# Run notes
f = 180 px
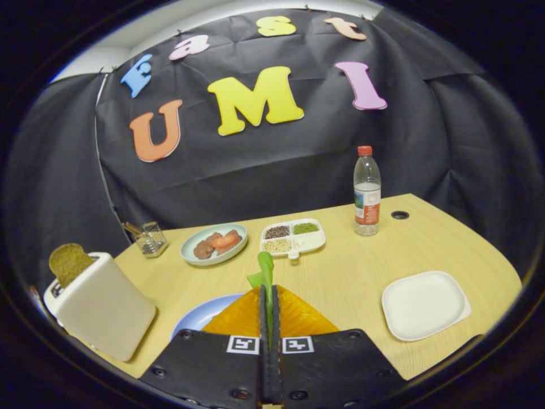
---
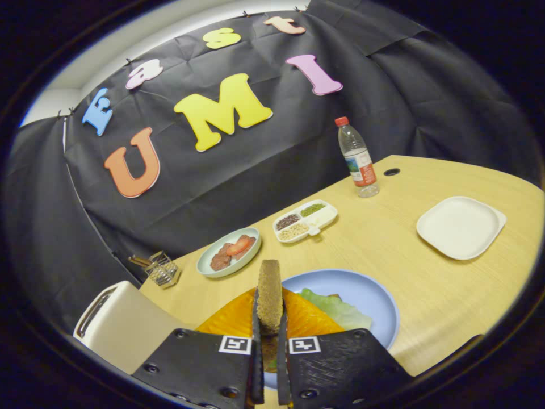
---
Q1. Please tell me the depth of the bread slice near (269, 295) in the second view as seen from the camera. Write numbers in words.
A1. Eleven centimetres

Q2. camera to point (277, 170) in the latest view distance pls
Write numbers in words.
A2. Seventy-three centimetres

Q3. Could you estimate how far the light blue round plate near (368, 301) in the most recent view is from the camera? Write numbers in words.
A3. Sixteen centimetres

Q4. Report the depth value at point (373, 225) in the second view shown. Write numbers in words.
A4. Thirty-three centimetres

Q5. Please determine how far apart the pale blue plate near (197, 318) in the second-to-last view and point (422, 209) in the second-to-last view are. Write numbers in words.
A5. Sixty-eight centimetres

